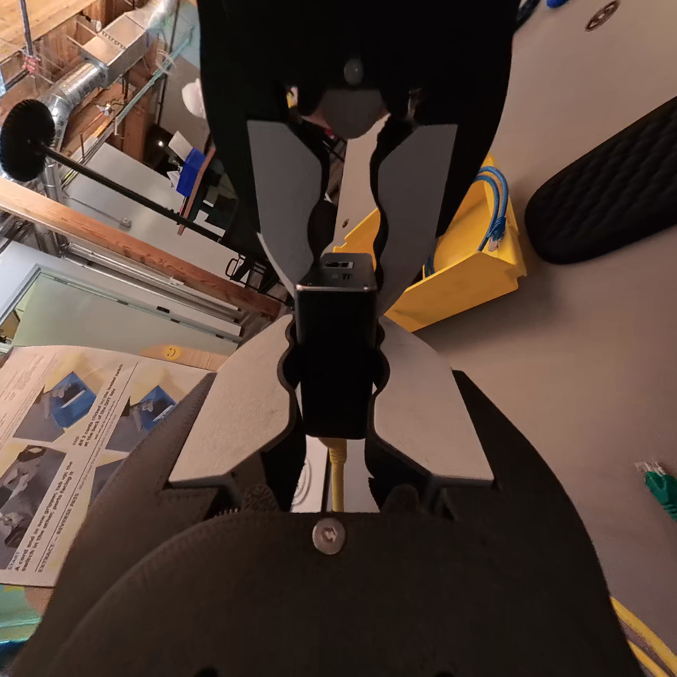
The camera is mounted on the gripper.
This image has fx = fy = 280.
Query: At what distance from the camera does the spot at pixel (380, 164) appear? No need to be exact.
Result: Its depth is about 10 centimetres.
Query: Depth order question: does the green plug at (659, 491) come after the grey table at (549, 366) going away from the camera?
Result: No
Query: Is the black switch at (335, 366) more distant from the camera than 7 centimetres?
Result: Yes
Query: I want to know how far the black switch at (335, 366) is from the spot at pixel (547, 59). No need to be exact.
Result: Roughly 64 centimetres.
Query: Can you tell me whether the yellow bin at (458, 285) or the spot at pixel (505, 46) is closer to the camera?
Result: It looks like the spot at pixel (505, 46) is nearer.
